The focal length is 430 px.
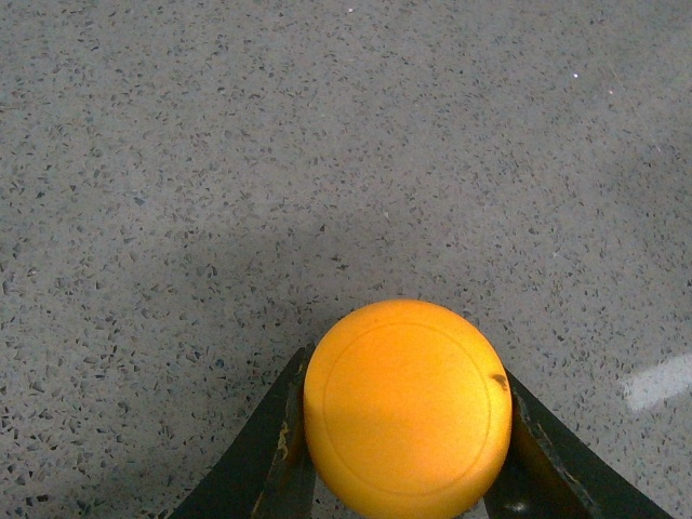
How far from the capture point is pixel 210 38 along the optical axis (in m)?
0.200

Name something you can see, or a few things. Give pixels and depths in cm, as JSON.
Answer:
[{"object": "yellow button", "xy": [407, 409], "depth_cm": 7.5}]

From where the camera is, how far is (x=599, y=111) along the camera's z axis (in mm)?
243

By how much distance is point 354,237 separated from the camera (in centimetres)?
17.6

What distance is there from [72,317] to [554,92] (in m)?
0.256

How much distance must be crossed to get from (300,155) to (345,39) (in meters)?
0.078

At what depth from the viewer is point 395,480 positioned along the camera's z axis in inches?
2.79

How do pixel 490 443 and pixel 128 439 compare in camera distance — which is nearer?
pixel 490 443

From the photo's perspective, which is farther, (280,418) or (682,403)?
(682,403)

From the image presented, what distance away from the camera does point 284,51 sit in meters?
0.207

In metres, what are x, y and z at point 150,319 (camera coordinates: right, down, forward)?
(-0.066, 0.018, 0.146)

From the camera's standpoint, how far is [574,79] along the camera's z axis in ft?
0.816

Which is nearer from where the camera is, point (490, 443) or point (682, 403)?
point (490, 443)

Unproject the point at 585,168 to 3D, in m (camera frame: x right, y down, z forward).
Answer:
(0.124, -0.051, 0.222)

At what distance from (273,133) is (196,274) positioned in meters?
0.072

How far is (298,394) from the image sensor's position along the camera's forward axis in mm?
79

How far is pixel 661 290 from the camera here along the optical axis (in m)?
0.203

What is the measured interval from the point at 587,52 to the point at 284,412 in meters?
0.292
